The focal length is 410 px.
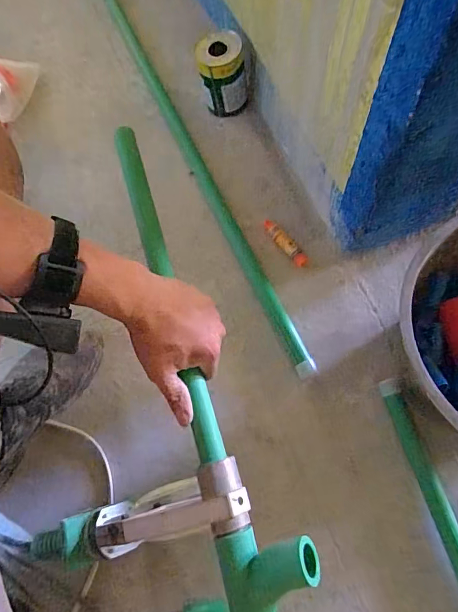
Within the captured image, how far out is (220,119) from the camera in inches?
29.84

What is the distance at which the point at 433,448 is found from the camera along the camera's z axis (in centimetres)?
53.5

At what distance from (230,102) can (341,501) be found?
65.7 centimetres

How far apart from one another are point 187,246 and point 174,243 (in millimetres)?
22

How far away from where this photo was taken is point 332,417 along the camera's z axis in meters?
0.583

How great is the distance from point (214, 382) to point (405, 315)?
11.48 inches

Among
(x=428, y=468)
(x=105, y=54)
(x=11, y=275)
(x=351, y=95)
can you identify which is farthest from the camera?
(x=105, y=54)

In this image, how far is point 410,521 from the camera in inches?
20.19

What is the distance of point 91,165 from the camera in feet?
2.539

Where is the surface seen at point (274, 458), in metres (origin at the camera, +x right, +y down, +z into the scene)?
(0.064, 0.212, 0.574)

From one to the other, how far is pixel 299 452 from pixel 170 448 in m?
0.181

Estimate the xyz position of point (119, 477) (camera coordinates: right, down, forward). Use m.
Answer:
(-0.155, 0.241, 0.580)

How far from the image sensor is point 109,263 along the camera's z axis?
1.157 feet

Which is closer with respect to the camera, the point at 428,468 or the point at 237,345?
the point at 428,468

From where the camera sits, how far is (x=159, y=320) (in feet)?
1.213

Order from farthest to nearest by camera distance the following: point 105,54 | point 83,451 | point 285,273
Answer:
point 105,54, point 285,273, point 83,451

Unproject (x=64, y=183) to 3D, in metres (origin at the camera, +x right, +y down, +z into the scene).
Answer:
(-0.302, -0.224, 0.757)

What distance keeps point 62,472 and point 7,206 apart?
416 millimetres

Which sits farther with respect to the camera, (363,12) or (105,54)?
(105,54)

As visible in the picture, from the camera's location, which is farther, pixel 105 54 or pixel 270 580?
pixel 105 54

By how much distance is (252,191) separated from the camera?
2.482 feet

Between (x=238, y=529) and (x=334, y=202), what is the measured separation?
448mm

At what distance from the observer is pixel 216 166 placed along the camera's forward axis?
78.1 cm
